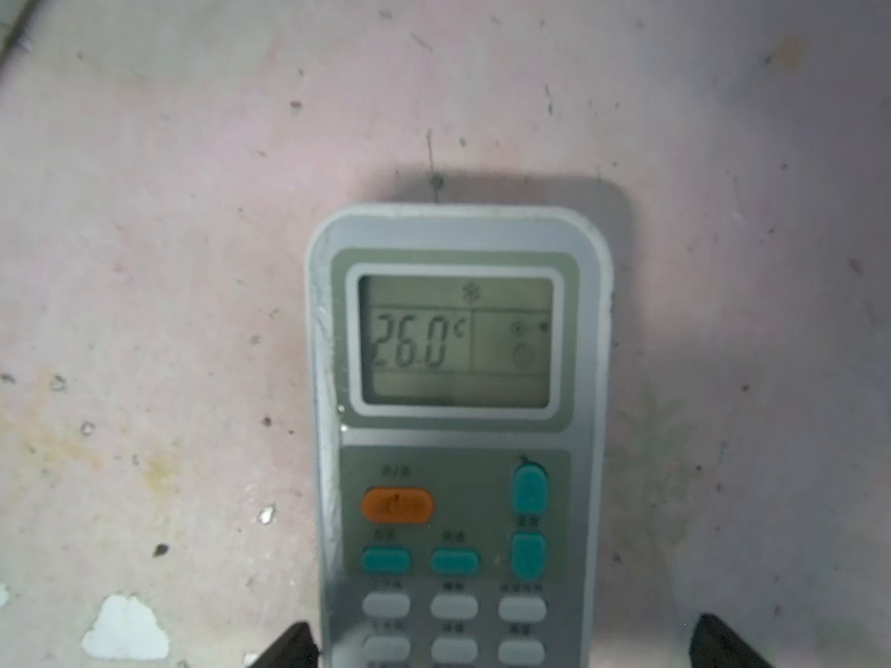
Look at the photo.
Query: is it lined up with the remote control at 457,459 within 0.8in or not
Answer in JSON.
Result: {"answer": false}
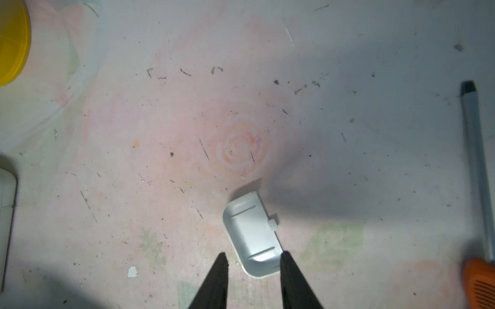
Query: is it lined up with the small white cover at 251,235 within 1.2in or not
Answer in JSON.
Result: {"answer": true}
